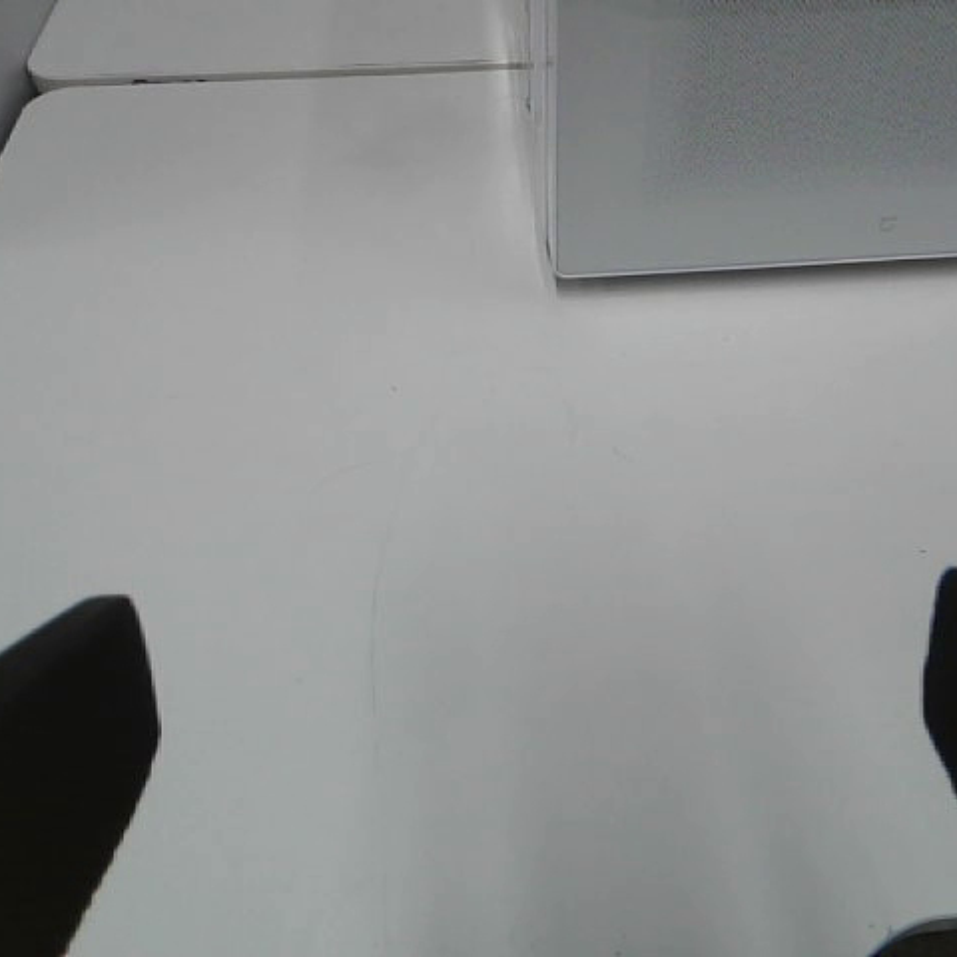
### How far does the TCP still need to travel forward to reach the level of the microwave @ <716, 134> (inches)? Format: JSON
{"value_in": 15.1}

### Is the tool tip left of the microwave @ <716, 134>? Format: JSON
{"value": true}

